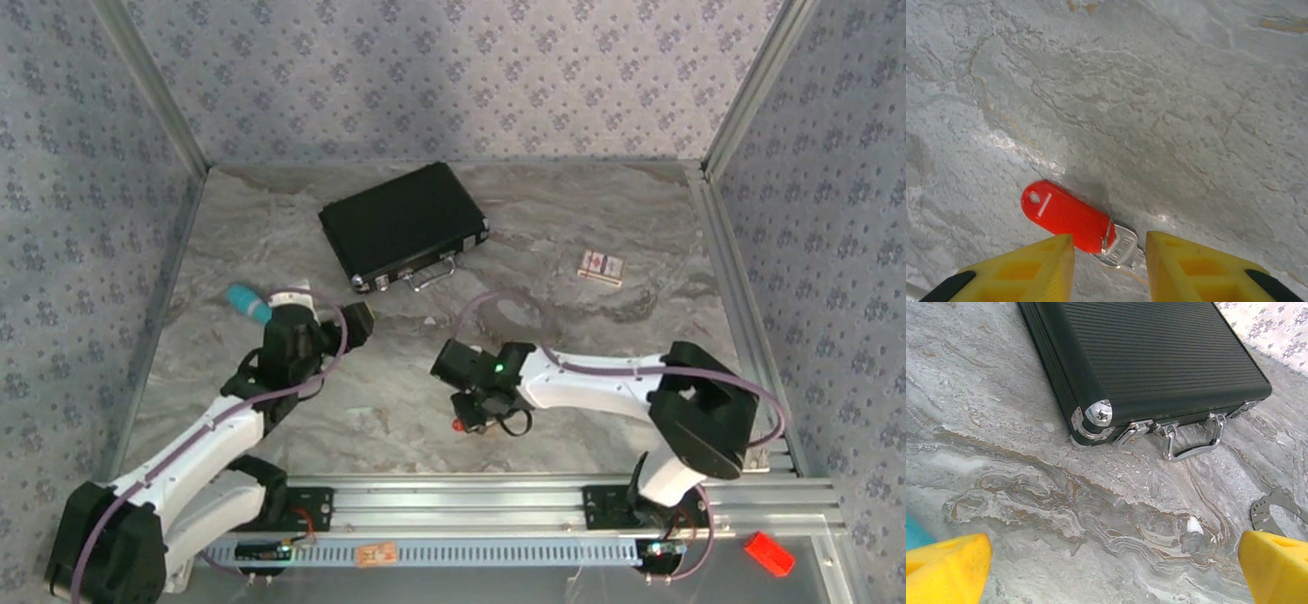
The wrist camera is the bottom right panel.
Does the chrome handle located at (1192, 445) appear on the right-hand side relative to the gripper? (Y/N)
Y
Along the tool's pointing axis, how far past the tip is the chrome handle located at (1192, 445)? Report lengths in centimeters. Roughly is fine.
approximately 22 centimeters
